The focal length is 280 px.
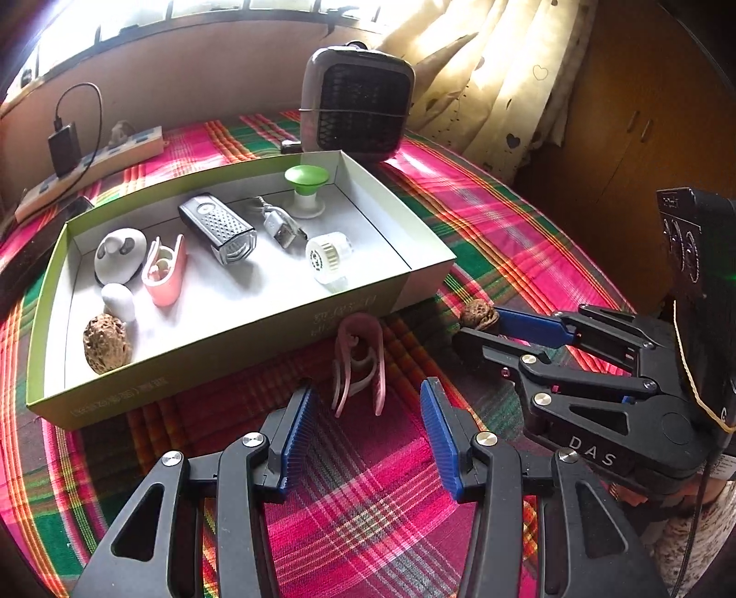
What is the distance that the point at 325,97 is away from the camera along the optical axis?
0.21 m

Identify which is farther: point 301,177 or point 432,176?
point 432,176

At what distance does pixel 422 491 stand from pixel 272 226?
17.7cm

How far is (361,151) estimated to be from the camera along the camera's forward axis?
10.45 inches

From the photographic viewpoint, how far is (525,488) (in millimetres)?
61

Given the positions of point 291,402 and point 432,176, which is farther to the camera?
point 432,176

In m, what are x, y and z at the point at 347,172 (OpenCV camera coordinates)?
(-0.017, -0.115, 0.213)

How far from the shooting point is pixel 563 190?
0.69 metres

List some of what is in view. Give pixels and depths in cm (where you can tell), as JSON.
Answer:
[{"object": "USB cable", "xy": [276, 225]}, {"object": "pink clip", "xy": [359, 364], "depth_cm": 13.4}, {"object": "green-rimmed box", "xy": [220, 368], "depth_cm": 11.1}, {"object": "white cylinder", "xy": [329, 255], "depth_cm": 14.7}, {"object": "bike light", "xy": [220, 230], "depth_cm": 14.5}, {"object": "white earbud case", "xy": [119, 257]}]

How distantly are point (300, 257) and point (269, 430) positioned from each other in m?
0.12

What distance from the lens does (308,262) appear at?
0.16 metres

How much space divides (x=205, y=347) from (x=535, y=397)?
126 mm

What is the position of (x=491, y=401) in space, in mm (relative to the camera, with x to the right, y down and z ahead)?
(69, 50, 143)

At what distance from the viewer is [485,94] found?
20.24 inches

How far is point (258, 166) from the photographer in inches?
7.31

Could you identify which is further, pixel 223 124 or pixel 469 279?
pixel 223 124

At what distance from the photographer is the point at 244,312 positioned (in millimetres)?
143

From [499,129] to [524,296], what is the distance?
28.96 inches
